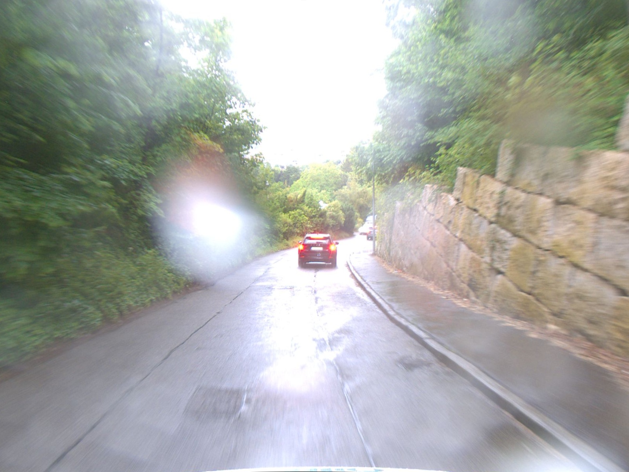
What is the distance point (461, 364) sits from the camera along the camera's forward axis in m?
7.35

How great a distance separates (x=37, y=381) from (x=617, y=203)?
6.57 meters

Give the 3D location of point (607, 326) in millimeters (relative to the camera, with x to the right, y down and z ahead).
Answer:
(3372, 996, 7394)

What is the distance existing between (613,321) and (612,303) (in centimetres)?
22

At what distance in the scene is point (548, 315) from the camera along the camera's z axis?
29.5 feet

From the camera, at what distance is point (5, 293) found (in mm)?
7692

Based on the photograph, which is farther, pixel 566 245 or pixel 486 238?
pixel 486 238

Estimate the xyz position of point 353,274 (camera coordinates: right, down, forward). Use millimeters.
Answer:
(1469, 1379, 23874)

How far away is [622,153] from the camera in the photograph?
24.2 ft

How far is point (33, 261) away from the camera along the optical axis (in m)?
7.58

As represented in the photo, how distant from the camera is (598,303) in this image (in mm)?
7675

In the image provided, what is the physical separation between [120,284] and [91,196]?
2.99 m

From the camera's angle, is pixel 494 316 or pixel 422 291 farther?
pixel 422 291

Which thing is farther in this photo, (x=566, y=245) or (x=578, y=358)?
(x=566, y=245)

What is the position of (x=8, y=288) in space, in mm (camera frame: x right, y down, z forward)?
(-3876, 640, 7971)

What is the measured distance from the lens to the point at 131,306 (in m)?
11.5

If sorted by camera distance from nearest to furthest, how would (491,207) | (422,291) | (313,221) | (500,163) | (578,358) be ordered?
1. (578,358)
2. (491,207)
3. (500,163)
4. (422,291)
5. (313,221)

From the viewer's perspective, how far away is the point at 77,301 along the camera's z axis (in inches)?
350

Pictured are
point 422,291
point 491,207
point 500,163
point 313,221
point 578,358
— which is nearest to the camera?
point 578,358

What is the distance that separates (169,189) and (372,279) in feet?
20.6

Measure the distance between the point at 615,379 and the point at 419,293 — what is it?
28.7 feet

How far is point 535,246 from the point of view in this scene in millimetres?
9668

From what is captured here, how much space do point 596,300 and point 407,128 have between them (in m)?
18.0
